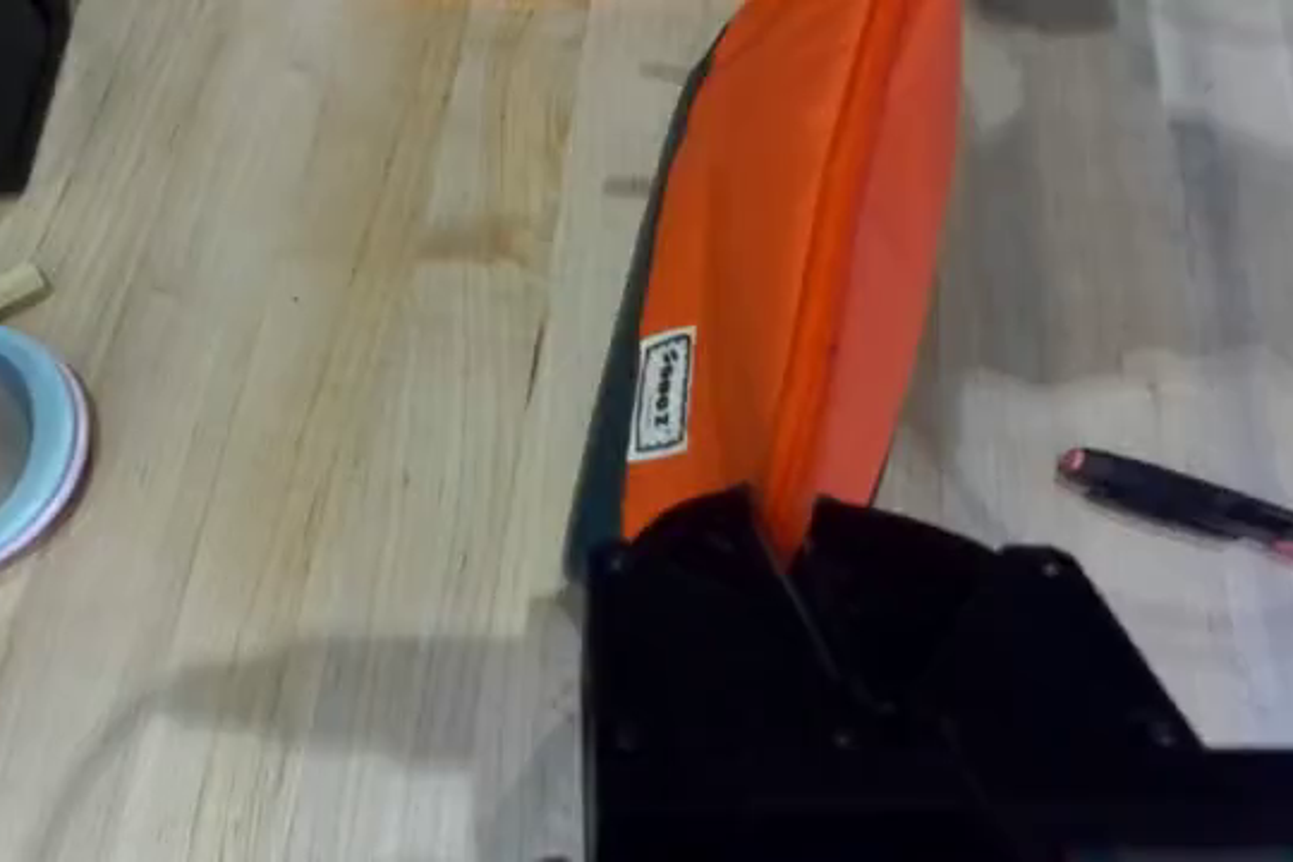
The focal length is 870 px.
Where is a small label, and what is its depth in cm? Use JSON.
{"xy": [659, 422], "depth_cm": 21.1}
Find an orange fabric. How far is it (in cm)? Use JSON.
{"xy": [808, 171], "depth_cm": 19.6}
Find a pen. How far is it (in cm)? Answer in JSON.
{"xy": [1133, 487], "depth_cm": 27.6}
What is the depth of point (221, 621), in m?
0.256
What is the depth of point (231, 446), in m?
0.274
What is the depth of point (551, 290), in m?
0.299
